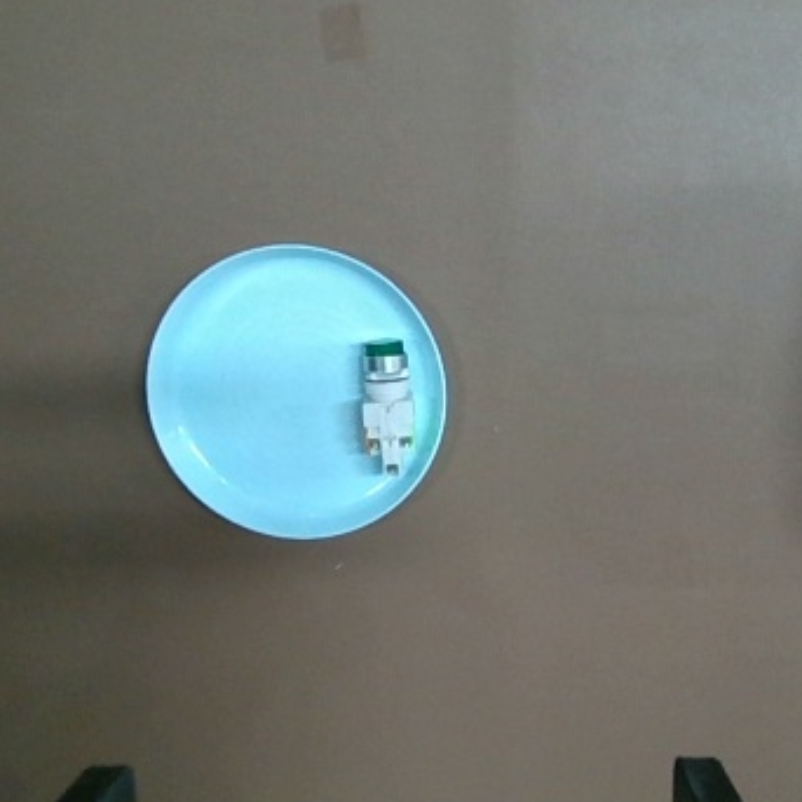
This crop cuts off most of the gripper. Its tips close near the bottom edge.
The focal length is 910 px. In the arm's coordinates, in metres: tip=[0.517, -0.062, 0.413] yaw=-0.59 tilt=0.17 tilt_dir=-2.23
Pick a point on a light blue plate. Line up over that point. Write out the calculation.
Light blue plate: pixel (254, 359)
Where the gripper would land: (458, 364)
Error right in the picture ~ -0.126 m
Error up in the picture ~ 0.006 m
Picture right, in the arm's axes = (cos(yaw), sin(yaw)) = (cos(-0.59), sin(-0.59)) = (0.831, -0.556)
Picture up, in the arm's axes = (-sin(yaw), cos(yaw)) = (0.556, 0.831)
Move = error right * picture right + error up * picture up = -0.126 * (0.831, -0.556) + 0.006 * (0.556, 0.831) = (-0.101, 0.075) m
Goal = tip + move = (0.517, -0.062) + (-0.101, 0.075) = (0.416, 0.013) m
Distance to move = sqrt((-0.101)**2 + 0.075**2) = 0.126 m
Already lined up (within 0.02 m)? 0.126 >= 0.02, so no
